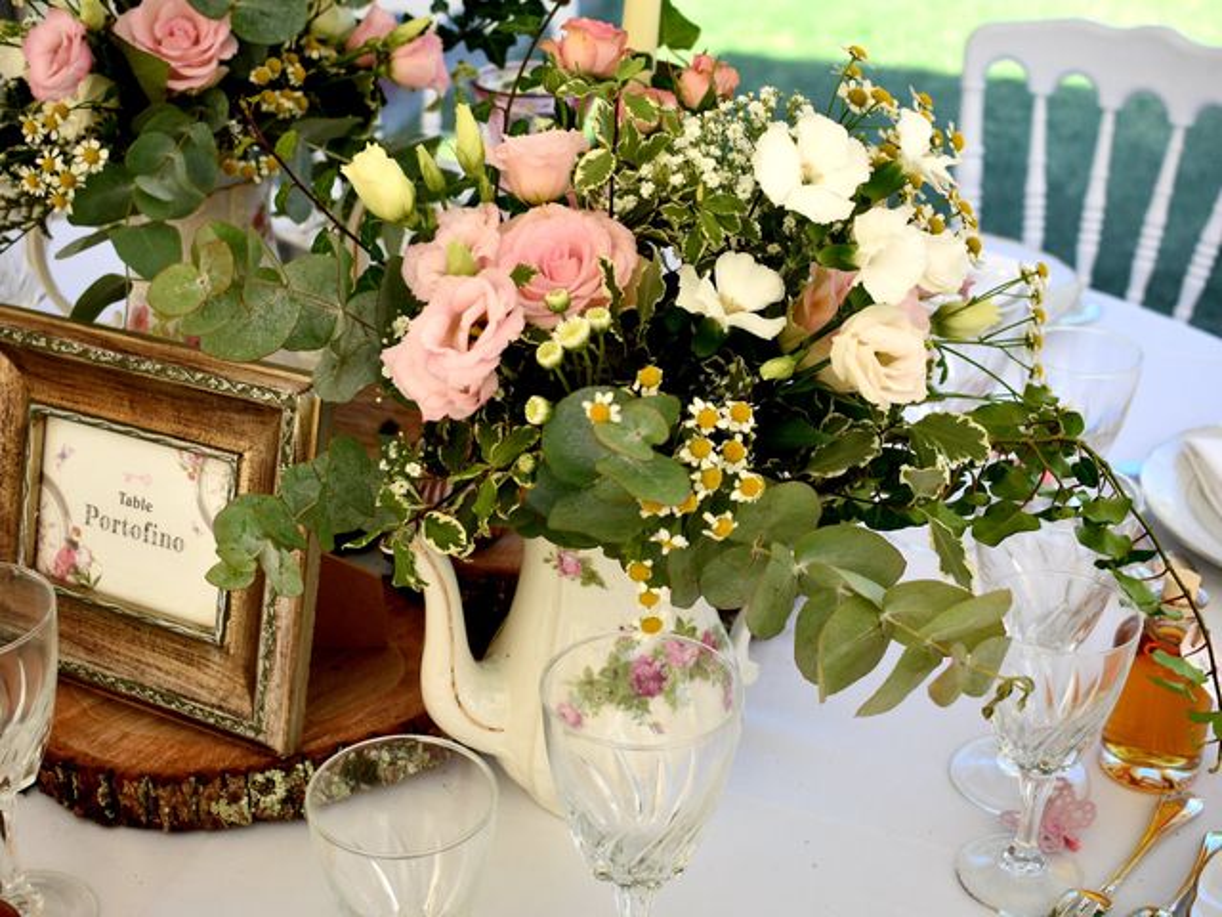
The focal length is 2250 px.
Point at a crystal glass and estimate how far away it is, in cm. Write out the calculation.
Position in the image: (1093, 377)
Edge pixels: (1072, 327), (1114, 442)
Size in the image = √((1114 − 1072)² + (442 − 327)²) = 122 px
Real size ≈ 7.6 cm
Distance from the camera = focal length × real size / size in the image = 2250 × 7.6 / 122 = 140.2 cm
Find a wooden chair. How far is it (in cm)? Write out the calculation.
Position in the image: (1112, 85)
Edge pixels: (1028, 23), (1203, 287)
Size in the image = √((1203 − 1028)² + (287 − 23)²) = 317 px
Real size ≈ 32.2 cm
Distance from the camera = focal length × real size / size in the image = 2250 × 32.2 / 317 = 228.5 cm
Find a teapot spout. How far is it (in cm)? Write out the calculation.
Position in the image: (455, 665)
Edge pixels: (421, 543), (484, 751)
Size in the image = √((484 − 421)² + (751 − 543)²) = 217 px
Real size ≈ 10.9 cm
Distance from the camera = focal length × real size / size in the image = 2250 × 10.9 / 217 = 113.0 cm
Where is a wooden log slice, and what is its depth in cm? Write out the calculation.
Position in the image: (214, 765)
Edge pixels: (46, 791), (417, 688)
Size in the image = √((417 − 46)² + (791 − 688)²) = 385 px
Real size ≈ 19.7 cm
Distance from the camera = focal length × real size / size in the image = 2250 × 19.7 / 385 = 115.1 cm
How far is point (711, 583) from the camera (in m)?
0.985
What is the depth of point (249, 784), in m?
1.140
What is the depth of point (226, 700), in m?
1.157
